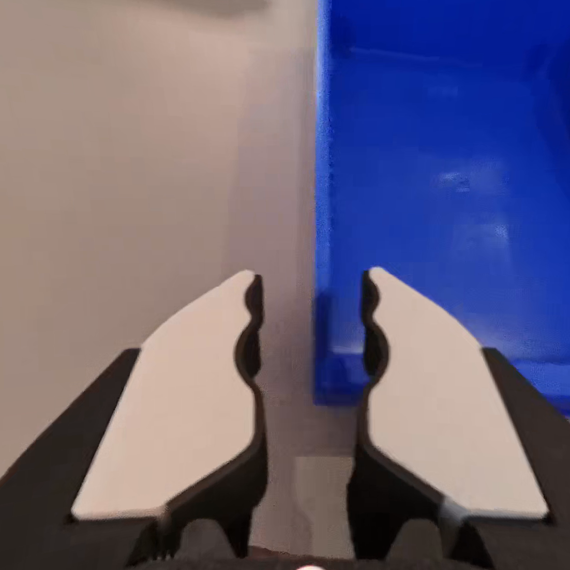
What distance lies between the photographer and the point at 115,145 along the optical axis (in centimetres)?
27.5

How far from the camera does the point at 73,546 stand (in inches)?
2.28

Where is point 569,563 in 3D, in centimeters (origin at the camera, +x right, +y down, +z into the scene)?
(3.8, 3.7, 5.1)

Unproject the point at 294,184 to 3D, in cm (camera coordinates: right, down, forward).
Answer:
(0.7, -6.2, 26.6)

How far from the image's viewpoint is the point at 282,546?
0.171m

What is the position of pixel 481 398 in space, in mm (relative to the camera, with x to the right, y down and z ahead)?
(38, 22, 77)

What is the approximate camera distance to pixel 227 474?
0.066m

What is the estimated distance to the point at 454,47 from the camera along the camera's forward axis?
1.056 feet

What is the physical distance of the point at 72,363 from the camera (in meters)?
0.207

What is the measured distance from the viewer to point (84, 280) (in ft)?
0.751

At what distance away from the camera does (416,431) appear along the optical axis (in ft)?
0.232

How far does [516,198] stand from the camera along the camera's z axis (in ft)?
0.877
